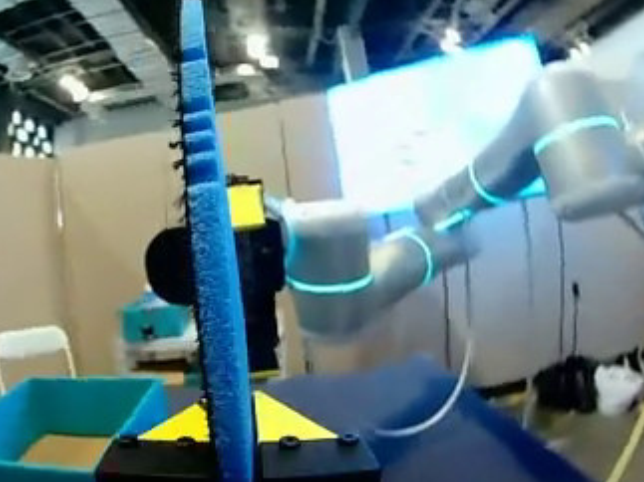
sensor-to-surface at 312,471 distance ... 0.2 feet
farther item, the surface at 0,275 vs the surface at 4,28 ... the surface at 4,28
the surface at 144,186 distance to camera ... 8.1 feet
